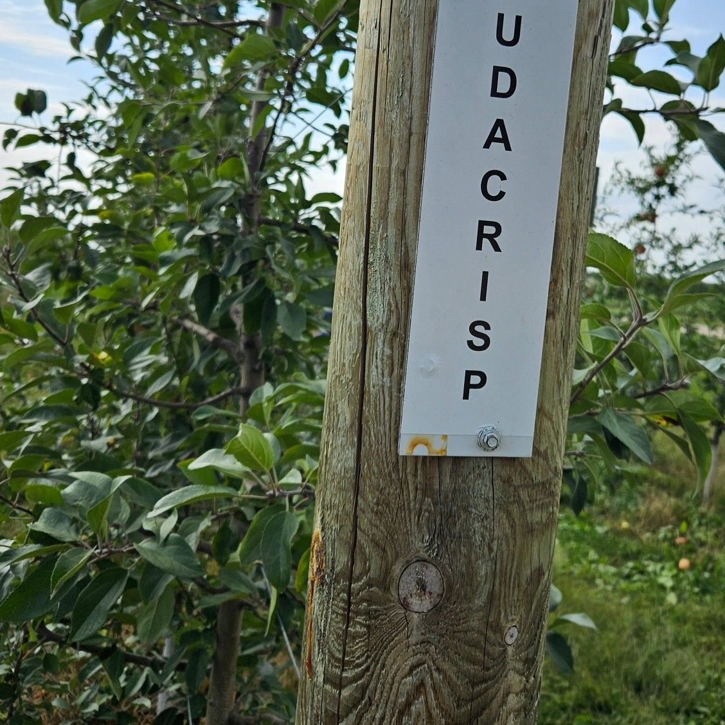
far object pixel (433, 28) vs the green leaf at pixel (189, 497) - the green leaf at pixel (189, 497)
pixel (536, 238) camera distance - 58.6 centimetres
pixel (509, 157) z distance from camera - 58.0 centimetres
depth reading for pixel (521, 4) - 57.8 centimetres
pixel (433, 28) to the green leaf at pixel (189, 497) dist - 38.4 centimetres
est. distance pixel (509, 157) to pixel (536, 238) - 4.7 centimetres
